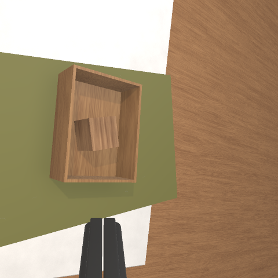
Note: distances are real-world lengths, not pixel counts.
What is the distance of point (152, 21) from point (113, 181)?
1.100ft

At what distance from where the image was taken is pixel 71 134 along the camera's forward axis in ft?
1.203

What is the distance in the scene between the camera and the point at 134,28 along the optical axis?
0.463 m

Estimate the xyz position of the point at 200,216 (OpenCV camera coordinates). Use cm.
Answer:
(41.0, 53.2, 173.7)

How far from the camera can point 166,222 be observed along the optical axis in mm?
1517

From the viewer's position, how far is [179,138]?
161.8cm

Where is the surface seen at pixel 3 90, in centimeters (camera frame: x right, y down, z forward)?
(-18.3, -6.6, 30.4)

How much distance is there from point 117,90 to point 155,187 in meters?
0.205

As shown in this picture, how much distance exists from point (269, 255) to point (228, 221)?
77.2 cm

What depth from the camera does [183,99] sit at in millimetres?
1655

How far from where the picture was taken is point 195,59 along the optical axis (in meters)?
1.743

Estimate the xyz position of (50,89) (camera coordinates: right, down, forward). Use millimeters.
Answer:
(-134, -75, 348)

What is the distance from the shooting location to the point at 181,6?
5.458ft

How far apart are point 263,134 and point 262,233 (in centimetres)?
88.2

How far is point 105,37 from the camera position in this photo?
41.8 centimetres

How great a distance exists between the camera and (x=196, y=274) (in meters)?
1.696
